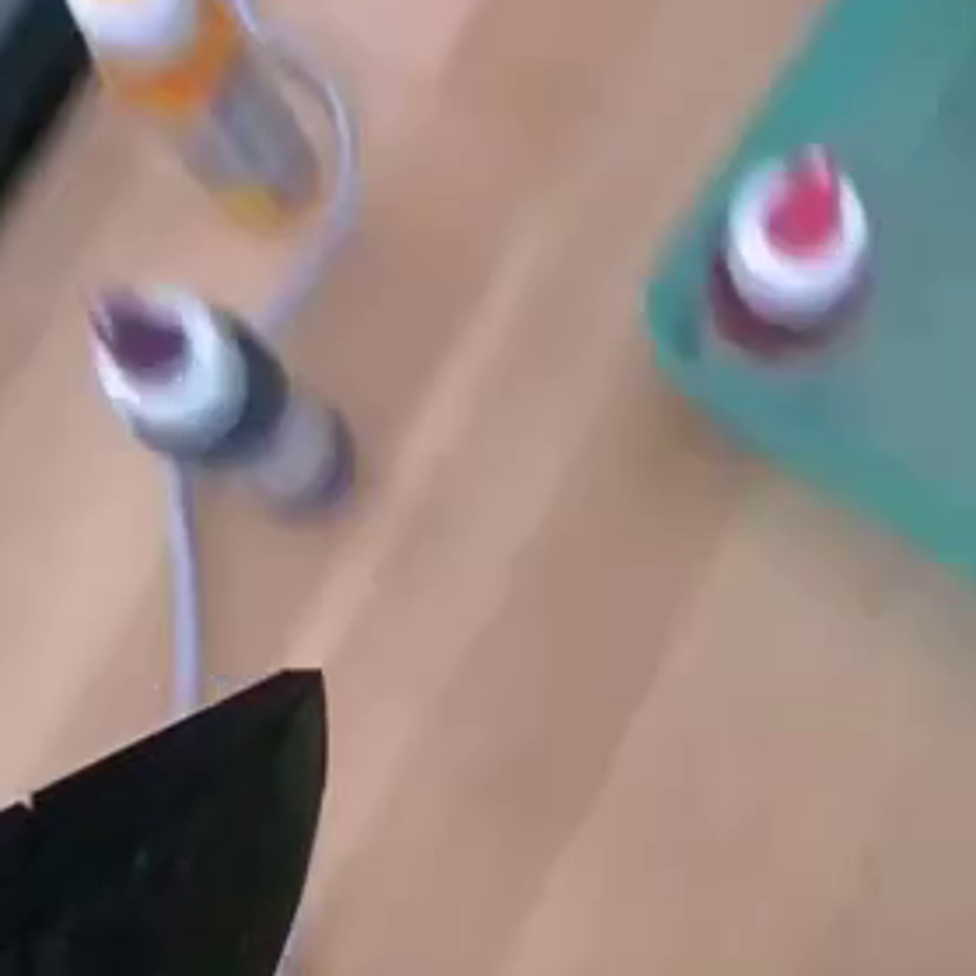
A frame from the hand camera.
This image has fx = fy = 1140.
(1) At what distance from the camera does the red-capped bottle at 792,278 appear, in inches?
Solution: 8.9 in
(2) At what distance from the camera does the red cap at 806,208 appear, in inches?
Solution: 8.8 in
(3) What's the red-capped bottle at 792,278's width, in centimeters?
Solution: 3.0 cm
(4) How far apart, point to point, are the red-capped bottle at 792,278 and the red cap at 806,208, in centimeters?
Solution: 1.4 cm
